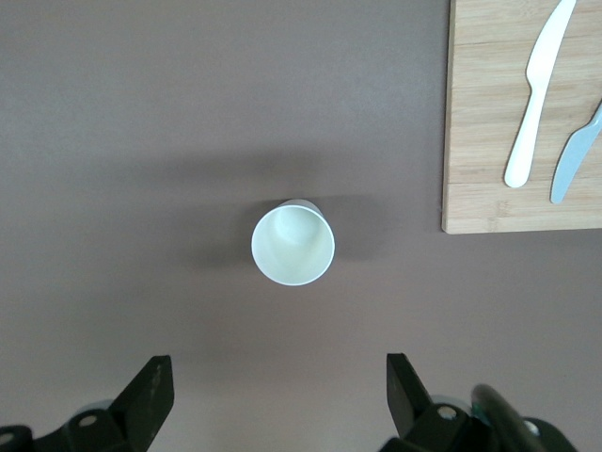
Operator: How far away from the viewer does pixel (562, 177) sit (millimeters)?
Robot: Approximately 365 millimeters
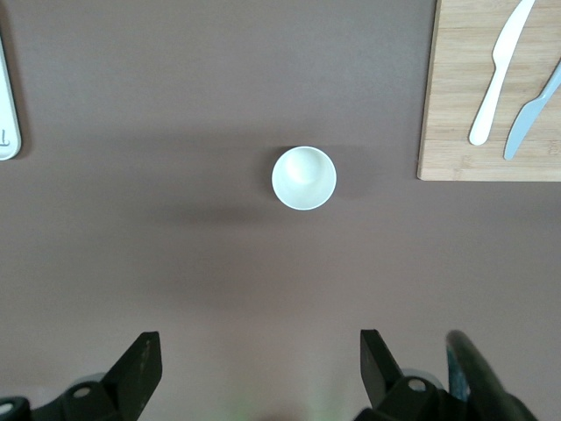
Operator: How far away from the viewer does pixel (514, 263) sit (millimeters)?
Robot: Approximately 505 millimeters
